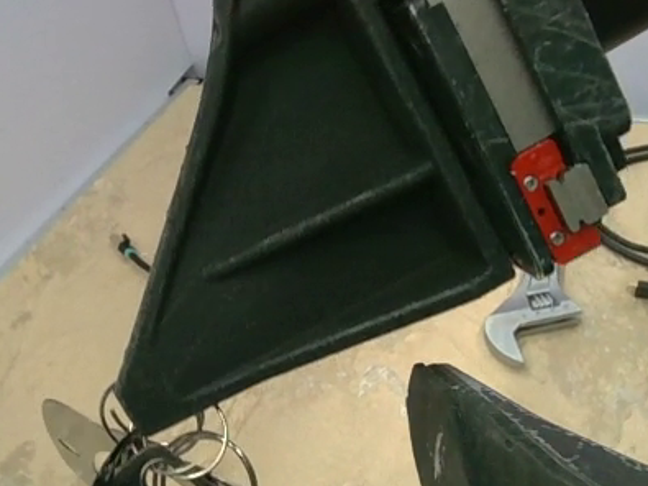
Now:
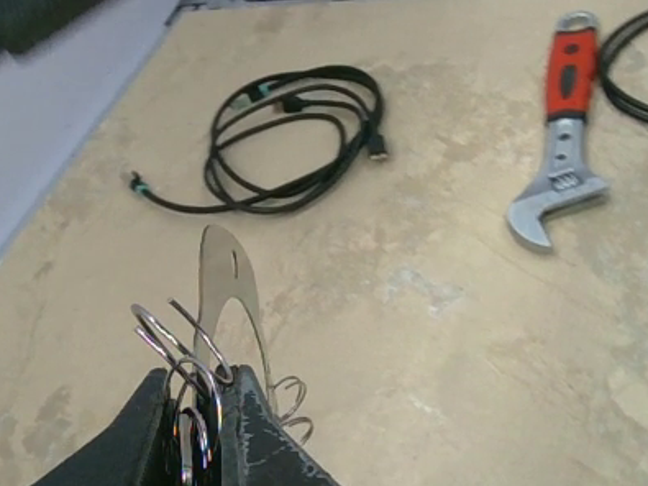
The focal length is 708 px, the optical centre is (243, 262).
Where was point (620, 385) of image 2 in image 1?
out of view
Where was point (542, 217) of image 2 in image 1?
[517, 332]
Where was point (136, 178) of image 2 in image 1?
[126, 240]
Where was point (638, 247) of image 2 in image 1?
[605, 372]
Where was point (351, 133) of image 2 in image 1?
hidden
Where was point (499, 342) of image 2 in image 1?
hidden
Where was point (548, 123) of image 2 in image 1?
hidden
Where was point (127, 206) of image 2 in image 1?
[112, 267]
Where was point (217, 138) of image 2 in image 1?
hidden
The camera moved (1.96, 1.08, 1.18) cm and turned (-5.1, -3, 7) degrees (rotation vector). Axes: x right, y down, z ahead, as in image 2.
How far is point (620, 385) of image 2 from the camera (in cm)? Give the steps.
Same point in image 1: out of view, so can't triangulate
Depth by eye ≈ 40.9 cm
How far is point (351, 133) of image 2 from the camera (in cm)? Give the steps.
Same point in image 1: hidden, so can't triangulate
Depth by eye ≈ 63.3 cm
